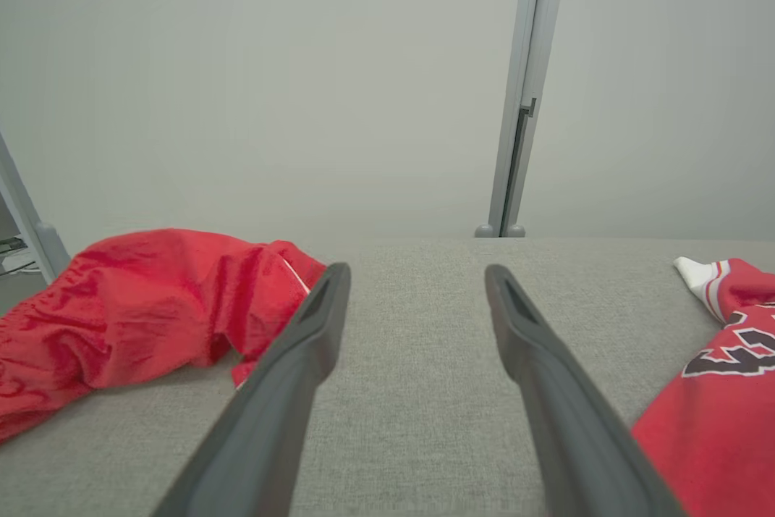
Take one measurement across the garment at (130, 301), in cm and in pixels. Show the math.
Real size ≈ 10.6 cm
Endpoints: (114, 238), (150, 379)
Size in the image = √((150 - 114)² + (379 - 238)²) = 146 px
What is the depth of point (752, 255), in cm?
44.1
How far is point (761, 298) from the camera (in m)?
0.298
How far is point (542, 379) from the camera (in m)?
0.071
